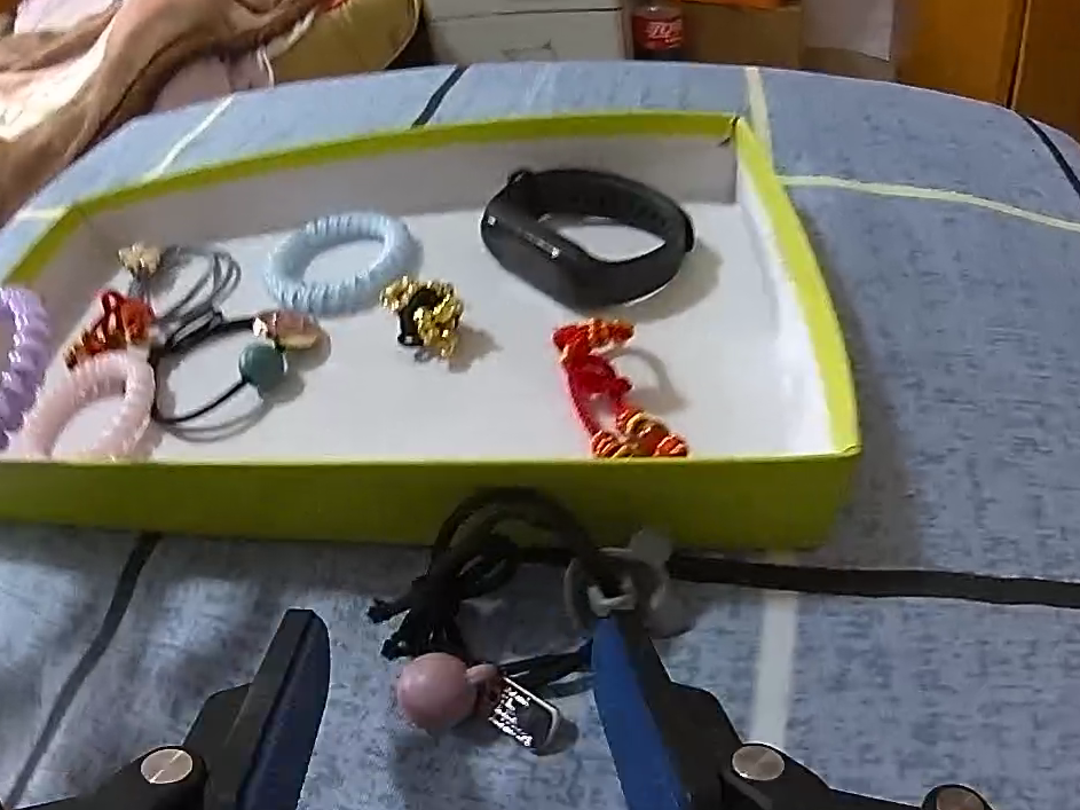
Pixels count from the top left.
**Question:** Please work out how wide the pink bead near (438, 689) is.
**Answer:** Approximately 0.6 inches.

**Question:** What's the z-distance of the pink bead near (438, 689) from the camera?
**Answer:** Approximately 5.0 inches.

